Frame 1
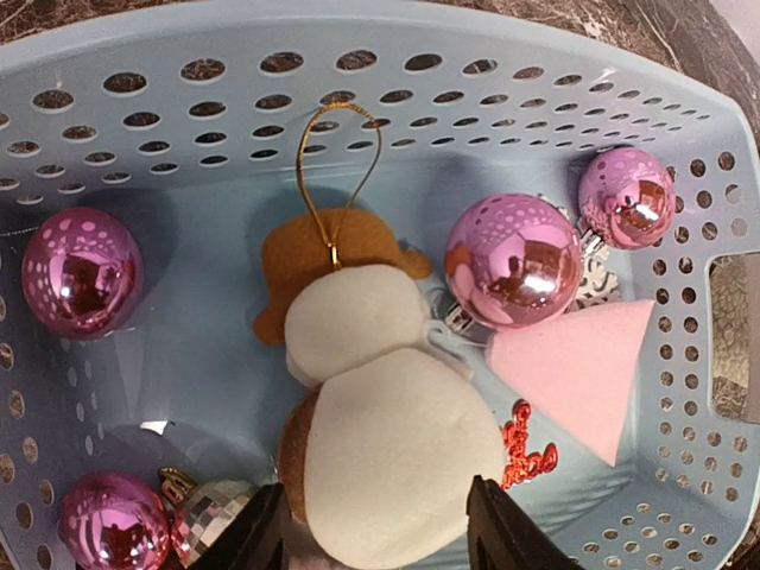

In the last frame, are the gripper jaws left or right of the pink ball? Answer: left
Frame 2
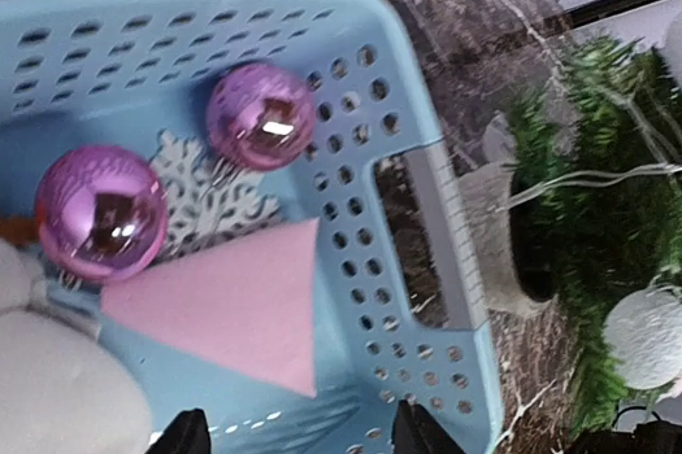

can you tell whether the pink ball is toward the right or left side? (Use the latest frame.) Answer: left
